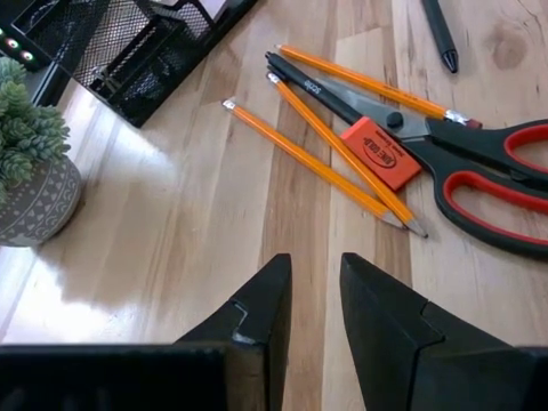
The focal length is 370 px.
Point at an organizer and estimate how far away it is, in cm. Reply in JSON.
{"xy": [128, 45], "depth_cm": 36.2}
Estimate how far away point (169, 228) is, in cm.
27.0
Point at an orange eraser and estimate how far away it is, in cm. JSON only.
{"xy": [371, 144], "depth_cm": 21.5}
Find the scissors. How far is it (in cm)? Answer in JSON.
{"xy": [448, 144], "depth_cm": 19.8}
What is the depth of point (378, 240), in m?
0.200
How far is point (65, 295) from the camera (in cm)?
28.4
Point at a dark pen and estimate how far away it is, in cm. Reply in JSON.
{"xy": [437, 22], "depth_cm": 24.9}
